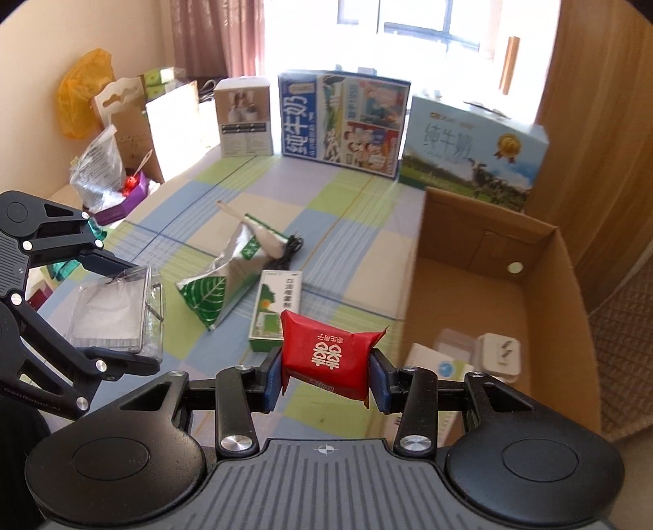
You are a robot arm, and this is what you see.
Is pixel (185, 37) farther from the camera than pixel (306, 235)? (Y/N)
Y
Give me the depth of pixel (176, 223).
529 mm
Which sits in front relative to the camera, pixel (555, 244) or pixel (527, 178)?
Pixel (555, 244)
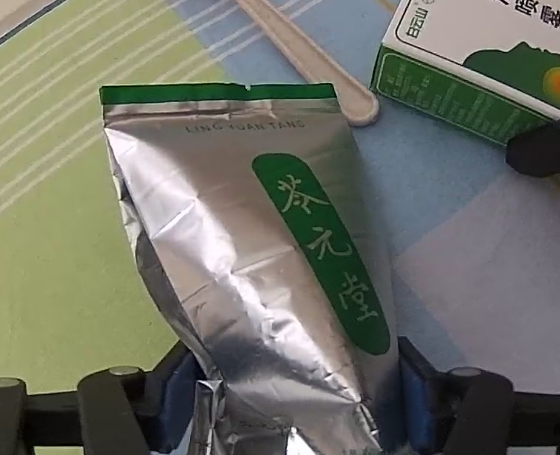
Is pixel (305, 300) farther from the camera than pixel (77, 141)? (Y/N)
N
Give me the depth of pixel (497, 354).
169 mm
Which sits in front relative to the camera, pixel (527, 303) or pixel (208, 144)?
Pixel (208, 144)
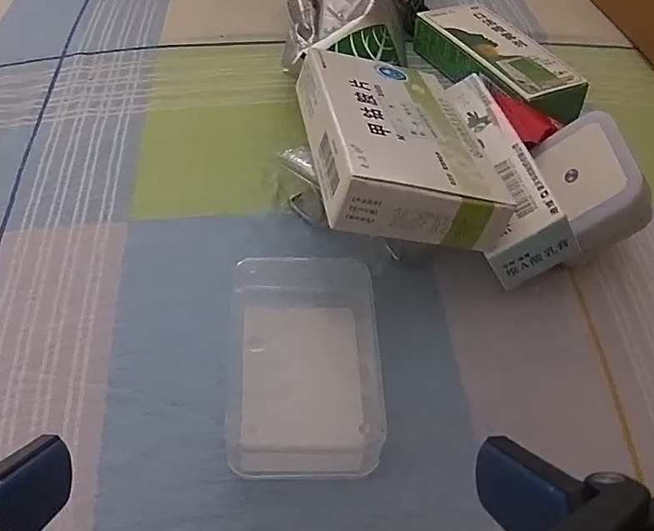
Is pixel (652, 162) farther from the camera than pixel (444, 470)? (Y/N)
Y
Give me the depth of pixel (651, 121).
382 mm
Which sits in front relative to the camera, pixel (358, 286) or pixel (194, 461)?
Pixel (194, 461)
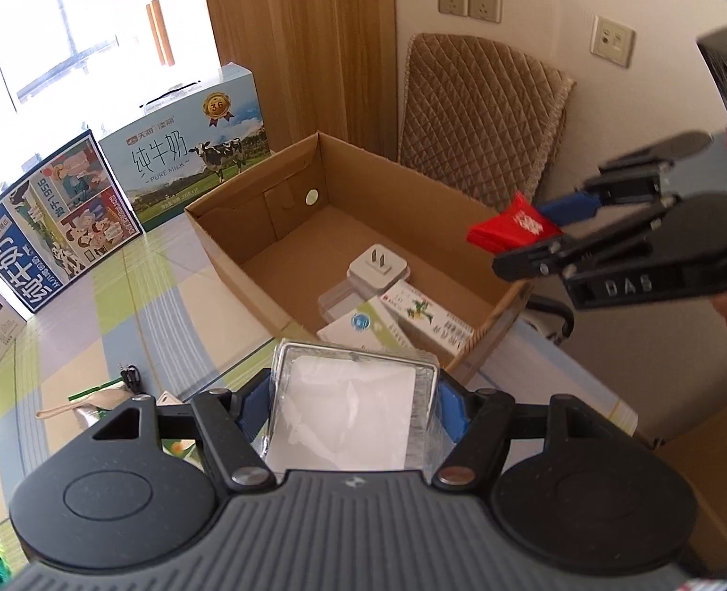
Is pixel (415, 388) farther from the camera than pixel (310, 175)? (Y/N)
N
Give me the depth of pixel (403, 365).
140 mm
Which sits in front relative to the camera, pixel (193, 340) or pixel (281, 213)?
Pixel (193, 340)
